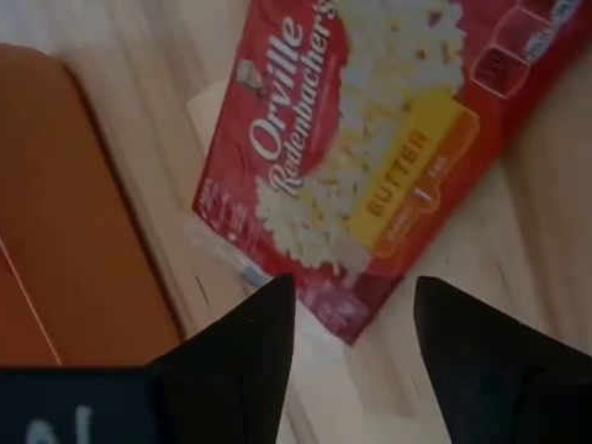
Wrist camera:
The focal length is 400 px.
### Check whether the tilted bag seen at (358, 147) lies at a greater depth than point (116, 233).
no

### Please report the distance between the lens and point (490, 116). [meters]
The depth of point (490, 116) is 0.113 meters.

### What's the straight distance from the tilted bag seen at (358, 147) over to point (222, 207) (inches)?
The real-world distance between the tilted bag seen at (358, 147) and point (222, 207) is approximately 3.2 inches.

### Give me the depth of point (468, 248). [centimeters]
From the viewpoint of this photo, point (468, 248) is 13.8 centimeters away.

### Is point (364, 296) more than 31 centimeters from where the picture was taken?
no

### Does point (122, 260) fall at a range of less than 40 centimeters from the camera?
yes

